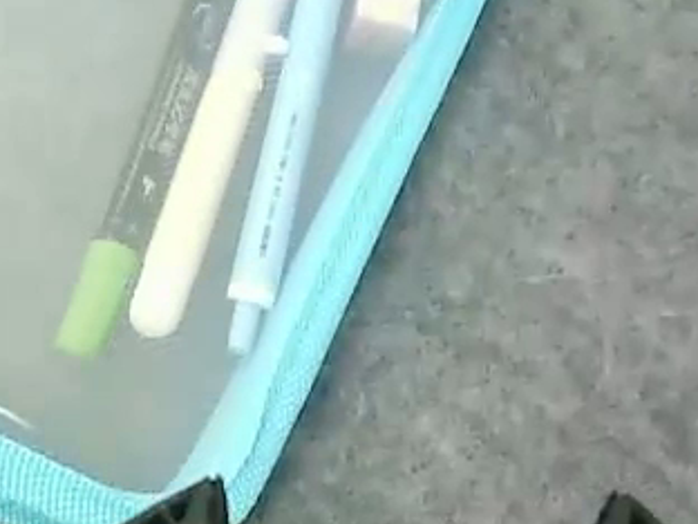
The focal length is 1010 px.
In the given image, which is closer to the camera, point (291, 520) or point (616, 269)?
point (291, 520)

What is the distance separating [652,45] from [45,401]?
0.221 metres

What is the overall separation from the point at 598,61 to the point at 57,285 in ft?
0.600

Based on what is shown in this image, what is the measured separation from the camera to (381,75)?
0.280 meters

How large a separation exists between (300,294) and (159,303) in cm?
3.4

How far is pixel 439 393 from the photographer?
0.244 m

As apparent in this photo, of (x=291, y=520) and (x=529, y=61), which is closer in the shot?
(x=291, y=520)

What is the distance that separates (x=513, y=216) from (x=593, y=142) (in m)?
0.043

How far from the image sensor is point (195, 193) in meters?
0.253

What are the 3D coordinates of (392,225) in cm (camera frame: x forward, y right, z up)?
(26.8, 1.1, 1.0)

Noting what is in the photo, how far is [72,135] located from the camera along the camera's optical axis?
0.255m

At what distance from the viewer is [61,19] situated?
27.1 cm

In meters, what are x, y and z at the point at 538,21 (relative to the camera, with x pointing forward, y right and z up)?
(0.325, 0.059, 0.074)

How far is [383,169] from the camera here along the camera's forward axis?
0.256 metres

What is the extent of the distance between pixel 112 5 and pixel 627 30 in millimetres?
162

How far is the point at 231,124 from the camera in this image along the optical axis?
26.5cm

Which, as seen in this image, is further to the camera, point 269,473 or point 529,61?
point 529,61

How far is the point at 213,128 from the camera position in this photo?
263 mm

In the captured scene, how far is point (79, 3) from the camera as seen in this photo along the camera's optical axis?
275 mm

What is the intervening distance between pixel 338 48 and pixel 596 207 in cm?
8.5

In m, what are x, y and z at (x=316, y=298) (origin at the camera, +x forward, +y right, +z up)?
(0.236, -0.008, -0.009)
